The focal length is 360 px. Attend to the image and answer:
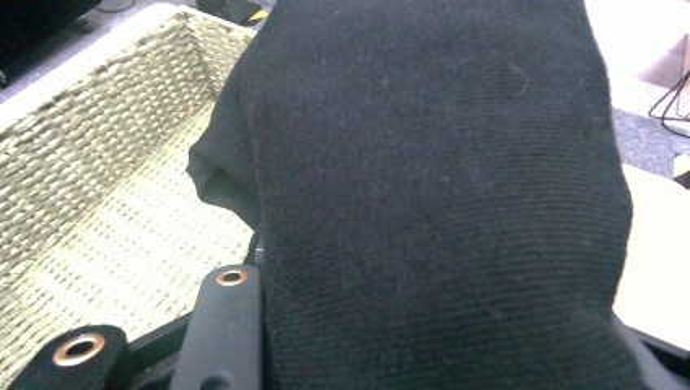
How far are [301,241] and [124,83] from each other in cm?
37.6

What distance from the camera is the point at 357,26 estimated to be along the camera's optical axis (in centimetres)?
7.6

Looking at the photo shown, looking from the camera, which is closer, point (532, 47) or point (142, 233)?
point (532, 47)

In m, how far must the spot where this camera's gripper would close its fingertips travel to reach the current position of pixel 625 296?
0.33

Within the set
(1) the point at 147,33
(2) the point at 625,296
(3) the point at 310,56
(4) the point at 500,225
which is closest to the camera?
(4) the point at 500,225

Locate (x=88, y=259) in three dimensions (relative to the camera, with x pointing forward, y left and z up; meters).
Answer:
(0.342, 0.249, -0.063)

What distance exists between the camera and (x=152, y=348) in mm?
69

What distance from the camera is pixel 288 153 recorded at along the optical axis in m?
0.07

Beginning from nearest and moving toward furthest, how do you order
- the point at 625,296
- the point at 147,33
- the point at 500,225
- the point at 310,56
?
the point at 500,225 → the point at 310,56 → the point at 625,296 → the point at 147,33

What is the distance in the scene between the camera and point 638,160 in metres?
1.15

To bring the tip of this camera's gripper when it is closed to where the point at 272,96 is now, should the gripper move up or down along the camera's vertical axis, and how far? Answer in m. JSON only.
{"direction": "up", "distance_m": 0.028}

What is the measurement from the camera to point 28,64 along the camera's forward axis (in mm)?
1485

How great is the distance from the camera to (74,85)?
1.016 feet

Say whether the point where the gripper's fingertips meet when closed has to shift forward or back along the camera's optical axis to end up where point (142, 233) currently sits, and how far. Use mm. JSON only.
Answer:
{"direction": "forward", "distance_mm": 244}

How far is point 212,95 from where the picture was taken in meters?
0.46

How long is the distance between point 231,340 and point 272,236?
2.0 centimetres

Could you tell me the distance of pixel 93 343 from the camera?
0.204 feet

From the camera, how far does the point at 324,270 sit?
2.41 inches

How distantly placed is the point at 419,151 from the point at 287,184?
1.03 inches

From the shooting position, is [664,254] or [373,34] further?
[664,254]

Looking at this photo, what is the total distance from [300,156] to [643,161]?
1466 millimetres

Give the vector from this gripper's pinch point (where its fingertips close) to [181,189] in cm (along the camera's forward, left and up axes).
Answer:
(27.2, 18.6, 1.2)

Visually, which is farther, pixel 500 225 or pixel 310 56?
pixel 310 56

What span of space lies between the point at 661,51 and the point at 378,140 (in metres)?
1.94

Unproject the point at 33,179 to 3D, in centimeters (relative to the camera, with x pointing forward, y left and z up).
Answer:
(31.1, 27.6, 1.3)

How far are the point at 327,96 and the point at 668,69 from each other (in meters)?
1.87

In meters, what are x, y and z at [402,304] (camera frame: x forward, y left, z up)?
(0.055, -0.009, -0.017)
